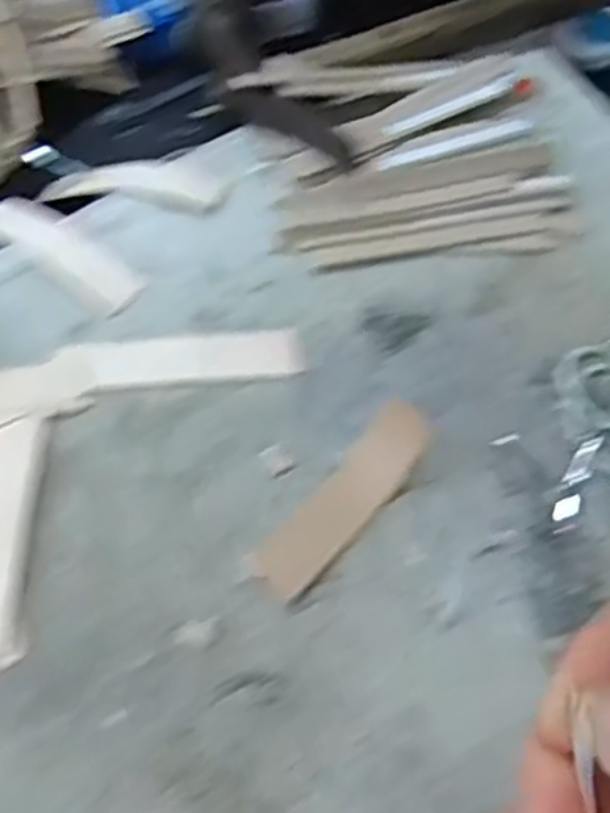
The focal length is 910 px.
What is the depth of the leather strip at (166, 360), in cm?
33.6
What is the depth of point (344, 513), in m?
0.31
